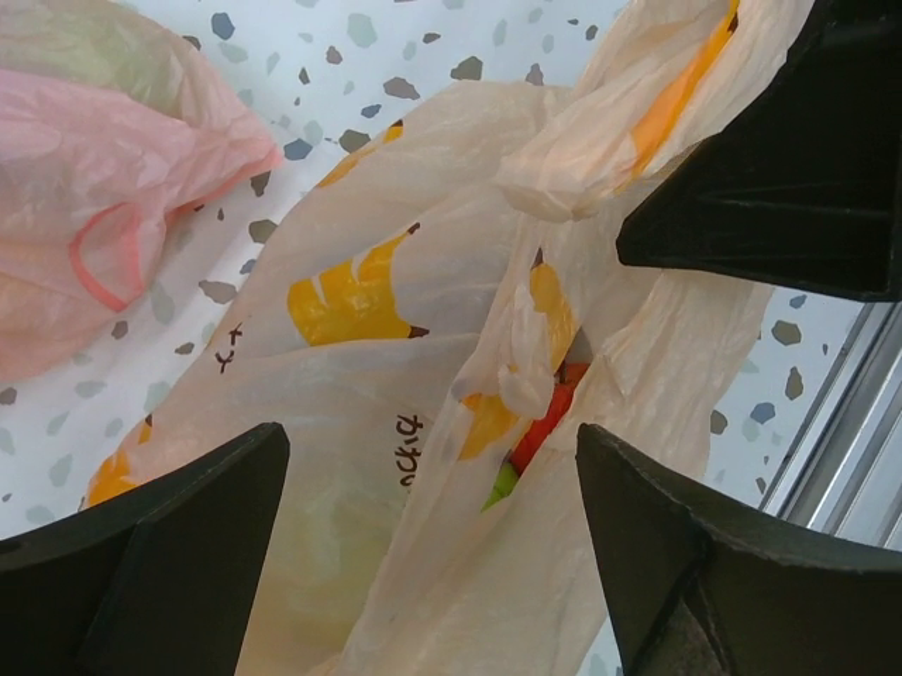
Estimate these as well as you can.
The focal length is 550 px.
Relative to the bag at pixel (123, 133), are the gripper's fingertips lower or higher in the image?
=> lower
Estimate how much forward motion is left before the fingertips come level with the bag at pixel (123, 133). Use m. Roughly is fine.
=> 0.12 metres
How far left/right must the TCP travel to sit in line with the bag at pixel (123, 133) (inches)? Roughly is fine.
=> left by 5 inches
